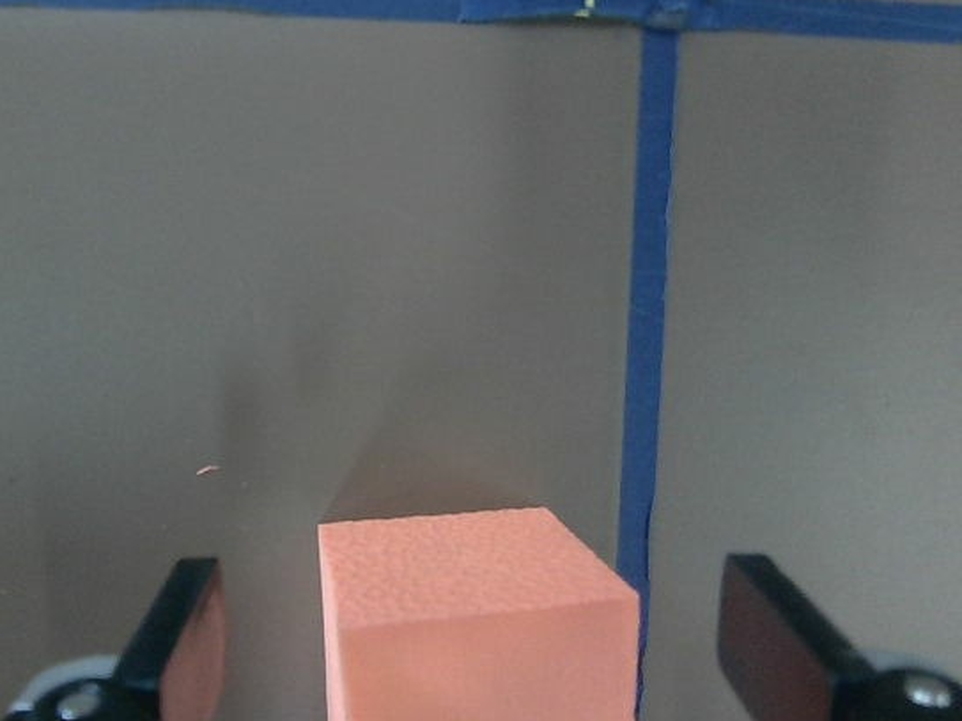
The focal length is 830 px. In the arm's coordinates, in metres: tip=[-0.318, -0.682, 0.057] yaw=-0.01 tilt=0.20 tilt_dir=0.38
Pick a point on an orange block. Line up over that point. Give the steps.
Orange block: at (484, 635)
Going straight down, the gripper lands at: (461, 568)
Error right in the picture ~ 0.001 m
Error up in the picture ~ -0.008 m
Picture right, in the arm's axes = (cos(yaw), sin(yaw)) = (cos(-0.01), sin(-0.01)) = (1.000, -0.010)
Picture up, in the arm's axes = (-sin(yaw), cos(yaw)) = (0.010, 1.000)
Move = error right * picture right + error up * picture up = 0.001 * (1.000, -0.010) + (-0.008) * (0.010, 1.000) = (0.001, -0.008) m
Goal = tip + move = (-0.318, -0.682) + (0.001, -0.008) = (-0.317, -0.690) m
Distance to move = sqrt(0.001**2 + (-0.008)**2) = 0.008 m
Lined up before the move (within 0.02 m)? 0.008 < 0.02, so yes
